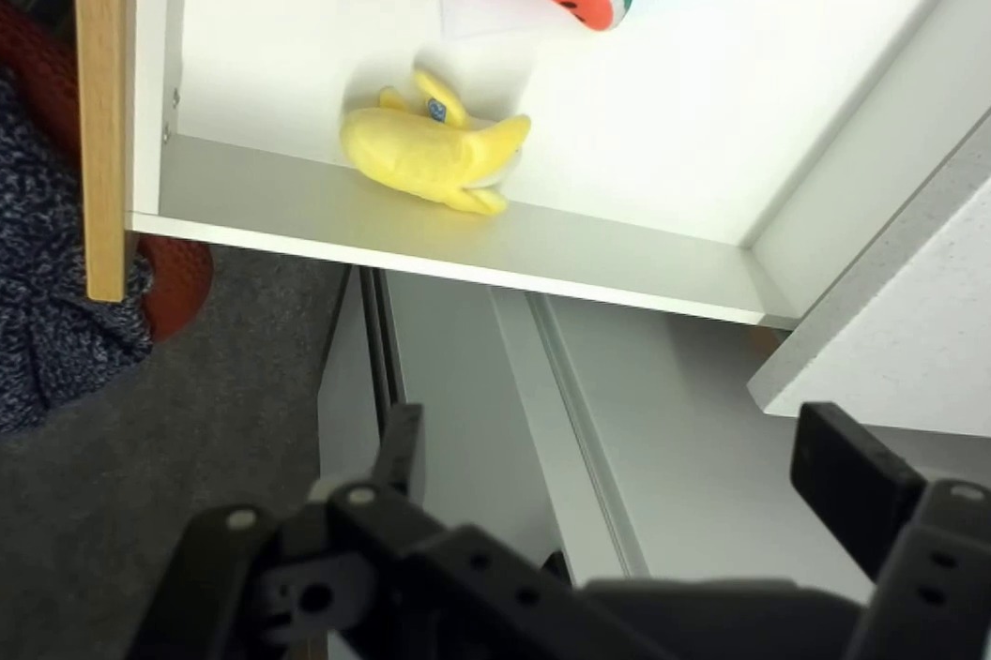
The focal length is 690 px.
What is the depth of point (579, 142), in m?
0.501
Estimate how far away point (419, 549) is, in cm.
9.4
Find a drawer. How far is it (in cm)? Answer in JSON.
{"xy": [726, 123], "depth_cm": 50.4}
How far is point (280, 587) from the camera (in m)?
0.111
